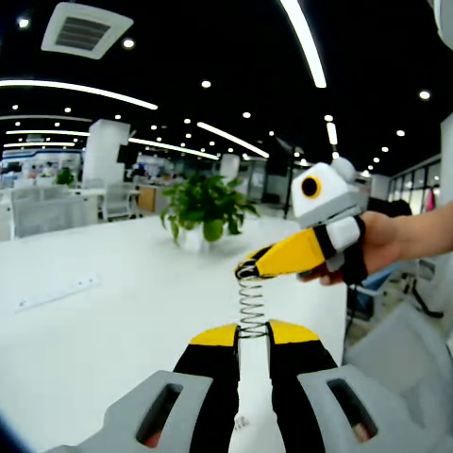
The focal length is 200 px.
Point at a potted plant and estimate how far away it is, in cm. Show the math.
Pixel: (207, 205)
Opposite edges: (207, 178), (209, 242)
Size in the image = sqrt((209 - 207)^2 + (242 - 178)^2) = 64 px
Physical size ≈ 23.3 cm
Distance = focal length * physical size / size in the image = 200 * 23.3 / 64 = 72.8 cm
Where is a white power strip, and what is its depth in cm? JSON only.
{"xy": [83, 283], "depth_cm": 37.8}
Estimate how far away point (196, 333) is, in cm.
33.7
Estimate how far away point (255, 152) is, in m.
5.567
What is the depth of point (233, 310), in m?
0.437
